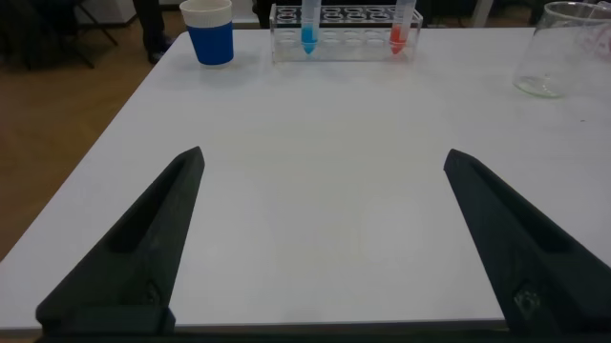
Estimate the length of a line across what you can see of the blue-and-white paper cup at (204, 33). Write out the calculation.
Physical size ~ 6.2 cm
Edge pixels: (189, 34), (231, 32)
Size in pixels = sqrt((231 - 189)**2 + (34 - 32)**2) = 42 px
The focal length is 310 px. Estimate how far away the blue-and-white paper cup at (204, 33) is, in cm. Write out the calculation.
Depth = focal length * physical size / size in pixels = 310 * 6.2 / 42 = 45.8 cm
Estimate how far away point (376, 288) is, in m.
0.233
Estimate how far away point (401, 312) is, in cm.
21.9
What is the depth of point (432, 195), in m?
0.300
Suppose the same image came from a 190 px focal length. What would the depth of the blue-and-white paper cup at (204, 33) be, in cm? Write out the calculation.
Depth = focal length * physical size / size in pixels = 190 * 6.2 / 42 = 28.0 cm
